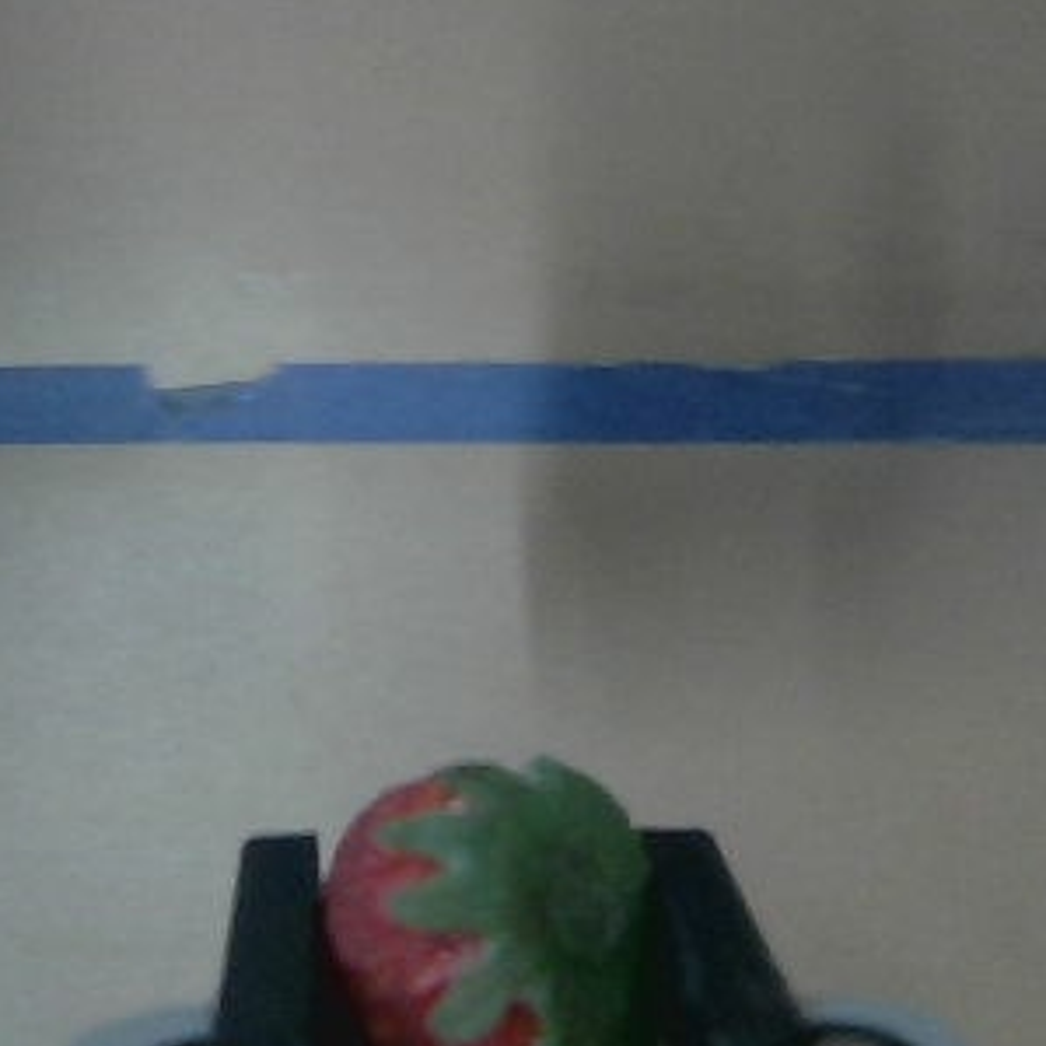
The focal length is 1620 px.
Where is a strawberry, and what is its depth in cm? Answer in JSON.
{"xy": [484, 914], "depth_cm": 13.1}
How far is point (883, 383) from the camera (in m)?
0.19
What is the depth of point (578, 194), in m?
0.19
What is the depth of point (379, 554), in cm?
20.0
